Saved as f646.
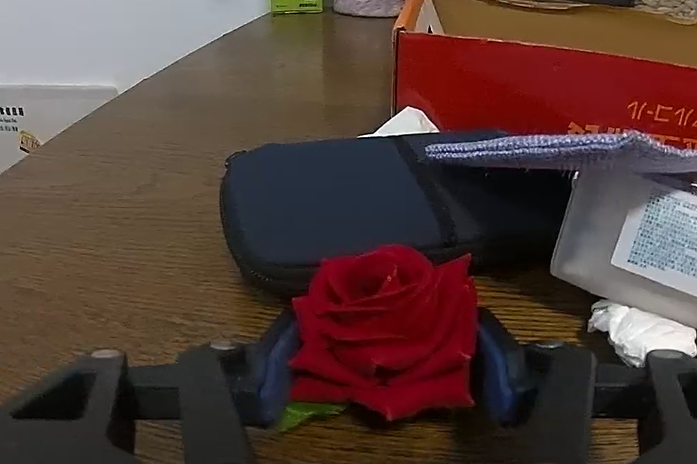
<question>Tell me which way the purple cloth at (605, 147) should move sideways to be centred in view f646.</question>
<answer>left</answer>
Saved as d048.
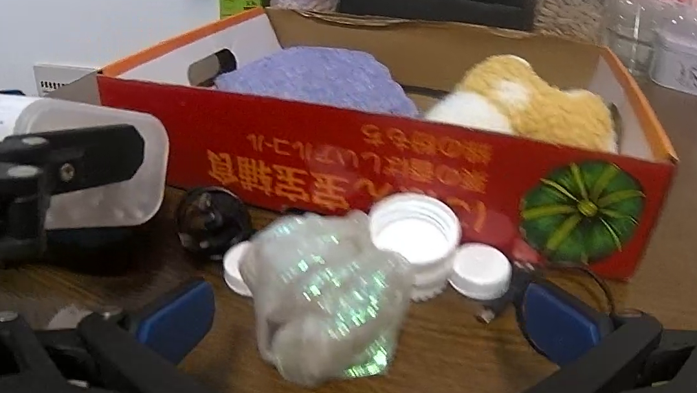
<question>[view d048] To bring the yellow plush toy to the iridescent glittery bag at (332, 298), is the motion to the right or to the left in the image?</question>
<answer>left</answer>
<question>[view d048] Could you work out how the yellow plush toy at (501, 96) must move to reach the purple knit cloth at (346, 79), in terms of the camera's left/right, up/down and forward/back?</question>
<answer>left: 9.4 centimeters, then up: 3.3 centimeters, then forward: 12.8 centimeters</answer>
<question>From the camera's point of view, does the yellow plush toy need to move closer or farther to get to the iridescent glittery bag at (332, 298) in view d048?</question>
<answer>closer</answer>
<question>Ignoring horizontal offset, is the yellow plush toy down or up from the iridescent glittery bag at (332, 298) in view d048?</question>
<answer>up</answer>
